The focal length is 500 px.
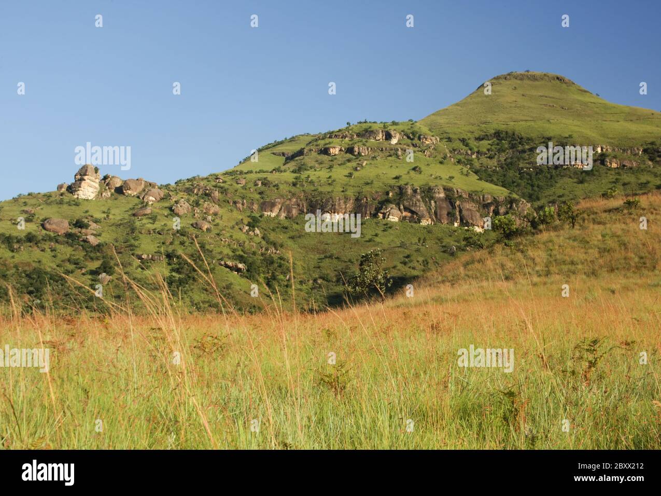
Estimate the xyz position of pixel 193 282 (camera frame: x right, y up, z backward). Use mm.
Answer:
(-19101, -4821, -69464)

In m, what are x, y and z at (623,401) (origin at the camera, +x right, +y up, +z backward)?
(2.41, -1.26, -4.07)

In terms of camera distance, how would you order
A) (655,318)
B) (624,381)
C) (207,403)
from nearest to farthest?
(207,403)
(624,381)
(655,318)

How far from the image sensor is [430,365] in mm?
5147

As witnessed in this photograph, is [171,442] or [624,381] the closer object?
[171,442]

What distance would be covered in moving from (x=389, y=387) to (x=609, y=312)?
7.06m

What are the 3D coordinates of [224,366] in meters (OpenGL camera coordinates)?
(-1.14, -1.27, -5.32)

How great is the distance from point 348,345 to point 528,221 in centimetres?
3702

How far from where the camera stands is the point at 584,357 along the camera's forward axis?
5.57 meters

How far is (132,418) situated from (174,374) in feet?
1.70

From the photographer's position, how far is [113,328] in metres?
6.01

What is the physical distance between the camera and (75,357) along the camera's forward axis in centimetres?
498

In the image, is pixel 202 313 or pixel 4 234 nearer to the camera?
pixel 202 313

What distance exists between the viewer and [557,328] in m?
7.73

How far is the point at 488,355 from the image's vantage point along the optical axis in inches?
229

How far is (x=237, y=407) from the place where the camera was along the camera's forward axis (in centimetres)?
400

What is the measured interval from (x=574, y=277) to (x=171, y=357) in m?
22.8

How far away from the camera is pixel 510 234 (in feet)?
119

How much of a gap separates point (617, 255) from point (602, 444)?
82.0 ft

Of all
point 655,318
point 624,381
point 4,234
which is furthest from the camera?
point 4,234

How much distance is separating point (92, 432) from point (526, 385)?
140 inches

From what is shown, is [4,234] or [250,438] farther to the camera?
[4,234]

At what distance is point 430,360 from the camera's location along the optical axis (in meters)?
5.50
